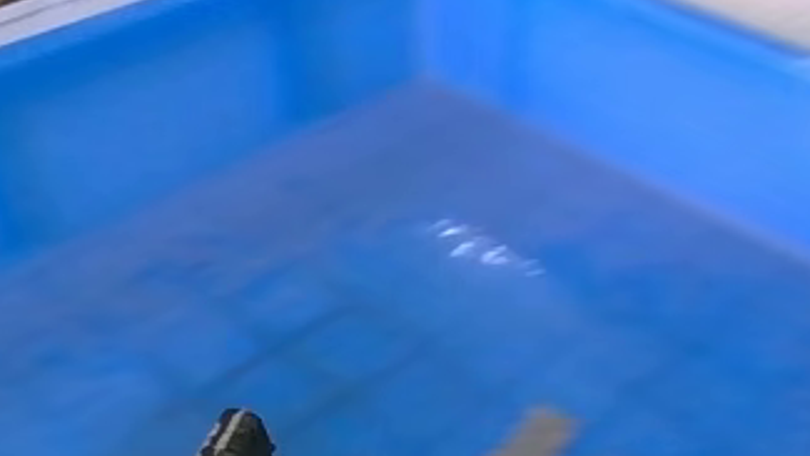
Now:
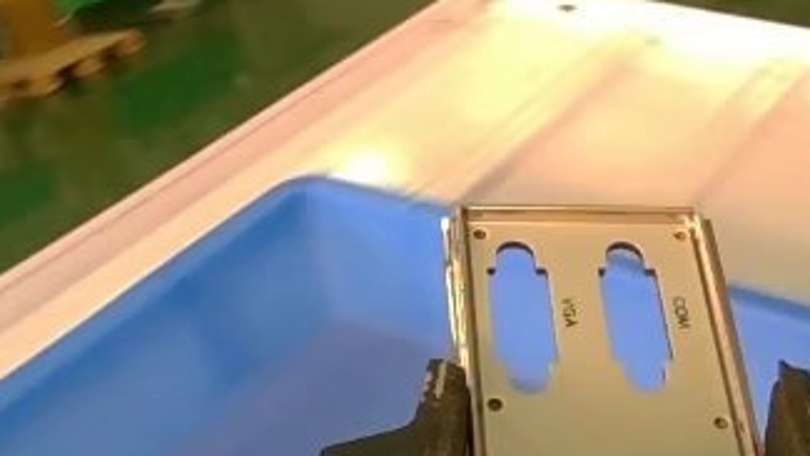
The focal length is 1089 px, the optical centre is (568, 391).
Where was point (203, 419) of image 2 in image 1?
[264, 140]
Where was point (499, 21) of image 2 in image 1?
out of view
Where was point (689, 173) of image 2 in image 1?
out of view
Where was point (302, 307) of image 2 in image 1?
[391, 54]
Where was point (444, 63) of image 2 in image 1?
out of view
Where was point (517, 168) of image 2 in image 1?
out of view
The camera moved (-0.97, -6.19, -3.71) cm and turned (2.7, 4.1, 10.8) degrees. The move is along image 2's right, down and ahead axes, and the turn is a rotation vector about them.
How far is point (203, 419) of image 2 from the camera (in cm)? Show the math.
Same point in image 1: (264, 140)
Lens distortion: small
Without the rotation = (264, 140) rotated by (-2.7, -4.1, -10.8) degrees = (144, 257)
Disparity in y = 257 − 419 = -162 px
Pixels from centre = 257 − 391 = -134 px
Depth = (focal length × move down − pixels from centre × move ahead) ÷ disparity = (1089 × (-6.19) − (-134) × (-3.71)) ÷ (-162) = (-6740.91 − 497.14) ÷ (-162) = -7238.05 ÷ (-162) = 44.7 cm
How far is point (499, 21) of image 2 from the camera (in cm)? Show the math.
Same point in image 1: out of view, so can't triangulate
Depth ≈ 80.5 cm
